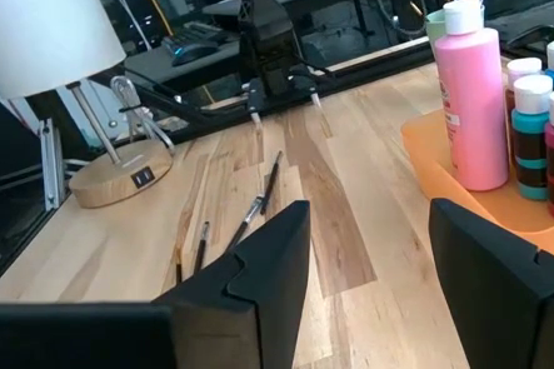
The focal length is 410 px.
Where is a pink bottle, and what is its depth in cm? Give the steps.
Pixel: (468, 49)
Edge pixels: (449, 97), (502, 91)
Span in pixels = sqrt((502 - 449)^2 + (97 - 91)^2) = 53 px
True span: about 4.2 cm
Depth = focal length * true span / span in pixels = 410 * 4.2 / 53 = 32.5 cm
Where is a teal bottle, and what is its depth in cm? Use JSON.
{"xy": [534, 85], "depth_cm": 29.8}
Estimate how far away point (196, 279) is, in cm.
6.3
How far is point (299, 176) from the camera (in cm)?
48.1
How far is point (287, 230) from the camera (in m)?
0.083
